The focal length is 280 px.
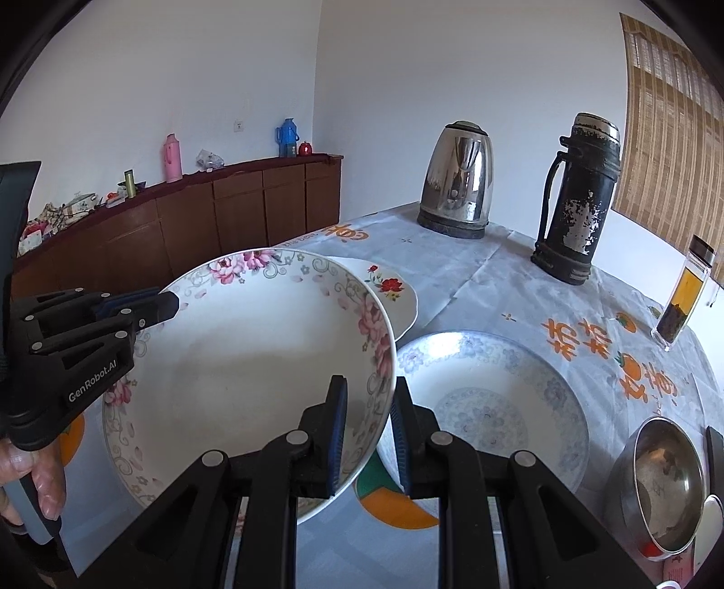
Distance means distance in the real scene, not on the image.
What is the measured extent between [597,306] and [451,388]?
38.3cm

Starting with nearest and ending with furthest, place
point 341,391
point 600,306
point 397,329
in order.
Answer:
point 341,391, point 397,329, point 600,306

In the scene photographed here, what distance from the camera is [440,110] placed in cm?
148.8

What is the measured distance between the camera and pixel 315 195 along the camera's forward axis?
220.1 centimetres

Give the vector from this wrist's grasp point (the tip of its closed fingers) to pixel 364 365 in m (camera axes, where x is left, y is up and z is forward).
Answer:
(0.002, 0.010, 0.006)

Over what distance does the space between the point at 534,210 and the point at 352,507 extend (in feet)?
6.010

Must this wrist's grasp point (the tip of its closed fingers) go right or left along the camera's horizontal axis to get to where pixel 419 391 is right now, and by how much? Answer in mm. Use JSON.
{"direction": "right", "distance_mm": 42}

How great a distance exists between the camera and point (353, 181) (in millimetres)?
2268

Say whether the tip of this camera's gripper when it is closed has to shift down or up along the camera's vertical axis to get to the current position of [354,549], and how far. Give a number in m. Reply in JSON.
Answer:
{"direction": "down", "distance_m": 0.103}

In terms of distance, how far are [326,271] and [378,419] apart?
0.319 ft

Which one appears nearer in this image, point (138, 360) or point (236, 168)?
point (138, 360)

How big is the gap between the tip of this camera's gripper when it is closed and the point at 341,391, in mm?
29

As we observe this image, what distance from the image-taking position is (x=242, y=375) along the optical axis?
0.152 m

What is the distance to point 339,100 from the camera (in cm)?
192.8

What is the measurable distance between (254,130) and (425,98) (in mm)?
1417

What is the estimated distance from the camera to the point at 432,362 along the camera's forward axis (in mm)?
231

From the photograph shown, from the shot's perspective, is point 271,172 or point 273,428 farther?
point 271,172

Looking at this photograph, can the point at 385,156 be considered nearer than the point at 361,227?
No

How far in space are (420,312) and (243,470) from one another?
273mm

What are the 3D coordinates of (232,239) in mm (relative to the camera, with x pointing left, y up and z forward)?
(952, 523, 1801)

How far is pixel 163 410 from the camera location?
0.125 m

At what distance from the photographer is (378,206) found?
2.221 metres

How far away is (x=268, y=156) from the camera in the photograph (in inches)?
82.83

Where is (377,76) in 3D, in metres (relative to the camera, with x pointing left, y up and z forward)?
(-0.100, 1.846, 1.605)

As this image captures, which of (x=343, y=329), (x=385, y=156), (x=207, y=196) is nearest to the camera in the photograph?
(x=343, y=329)

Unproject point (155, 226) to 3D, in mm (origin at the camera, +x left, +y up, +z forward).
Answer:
(1292, 525, 1298)
